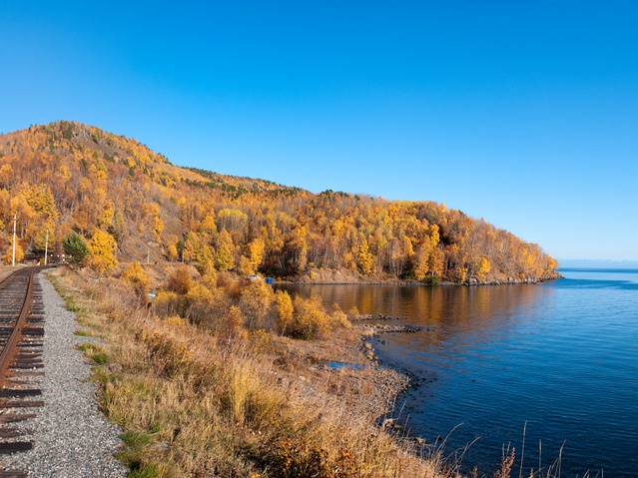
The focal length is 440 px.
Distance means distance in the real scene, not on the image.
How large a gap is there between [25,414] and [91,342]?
692 cm

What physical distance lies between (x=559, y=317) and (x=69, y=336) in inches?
2455

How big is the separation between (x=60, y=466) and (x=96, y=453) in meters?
0.53

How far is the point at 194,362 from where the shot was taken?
11156 mm

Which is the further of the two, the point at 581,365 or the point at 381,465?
the point at 581,365

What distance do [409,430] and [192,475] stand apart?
16795 mm

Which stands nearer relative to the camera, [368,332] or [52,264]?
[368,332]

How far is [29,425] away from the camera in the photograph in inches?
271

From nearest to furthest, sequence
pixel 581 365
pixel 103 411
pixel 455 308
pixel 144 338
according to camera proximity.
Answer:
pixel 103 411
pixel 144 338
pixel 581 365
pixel 455 308

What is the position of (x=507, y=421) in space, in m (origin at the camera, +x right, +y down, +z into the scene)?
(9.53, 9.25, 22.24)

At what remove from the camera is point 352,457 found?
6.42 m

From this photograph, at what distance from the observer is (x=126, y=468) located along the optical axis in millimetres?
5821

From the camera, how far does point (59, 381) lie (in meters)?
9.37

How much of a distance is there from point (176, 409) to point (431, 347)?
35.7 metres

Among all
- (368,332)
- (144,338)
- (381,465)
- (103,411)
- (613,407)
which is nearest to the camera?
(381,465)

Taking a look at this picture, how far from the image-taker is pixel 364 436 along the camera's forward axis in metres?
8.00

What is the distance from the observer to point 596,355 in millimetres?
36786

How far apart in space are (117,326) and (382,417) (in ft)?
43.8

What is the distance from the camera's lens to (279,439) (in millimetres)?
7192

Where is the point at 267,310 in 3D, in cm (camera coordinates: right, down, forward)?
(-499, 695, 4264)

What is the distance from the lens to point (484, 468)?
17.2m

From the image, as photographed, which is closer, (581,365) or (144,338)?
(144,338)

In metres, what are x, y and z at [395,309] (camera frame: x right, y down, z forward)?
(12.35, 11.43, 70.87)
